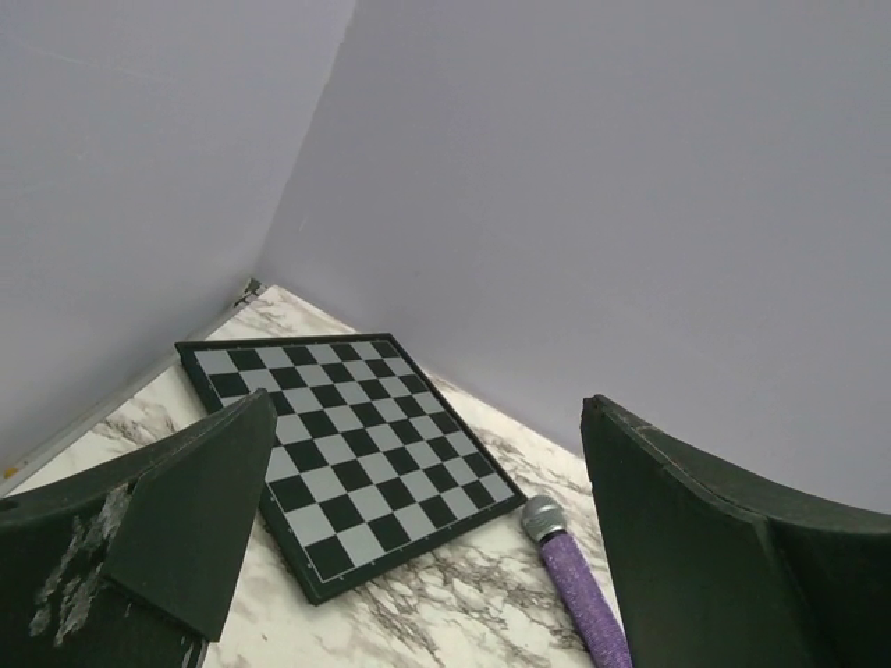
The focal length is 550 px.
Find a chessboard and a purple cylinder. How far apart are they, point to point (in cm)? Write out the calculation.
Chessboard: at (379, 473), depth ≈ 57.8 cm
Purple cylinder: at (599, 626), depth ≈ 55.0 cm
Offset in the image plane ≈ 27.2 cm
Depth offset = 57.8 - 55.0 = 2.8 cm
Straight-line distance = sqrt(offset in the image plane^2 + depth offset^2) = sqrt(27.2^2 + 2.8^2) = 27.3 cm
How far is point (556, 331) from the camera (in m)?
0.785
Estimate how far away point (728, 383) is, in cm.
77.7
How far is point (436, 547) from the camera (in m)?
0.543
